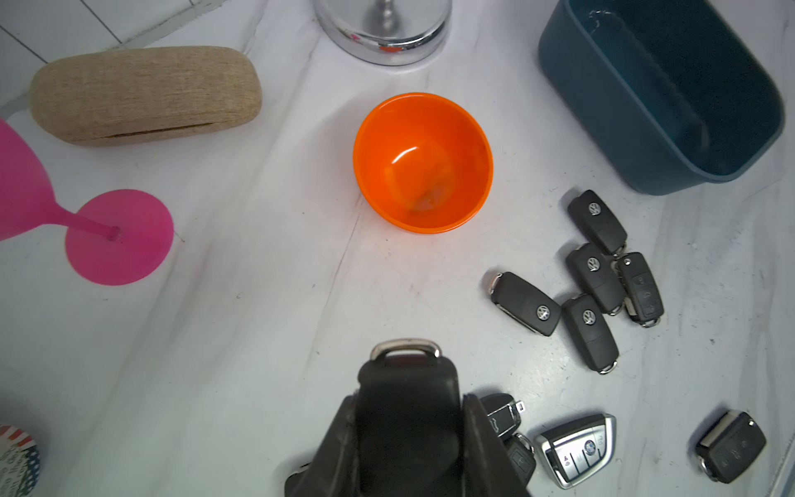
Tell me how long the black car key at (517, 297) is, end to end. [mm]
67 millimetres.
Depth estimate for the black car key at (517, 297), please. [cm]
24.9 centimetres.
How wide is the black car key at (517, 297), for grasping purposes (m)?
0.033 metres.
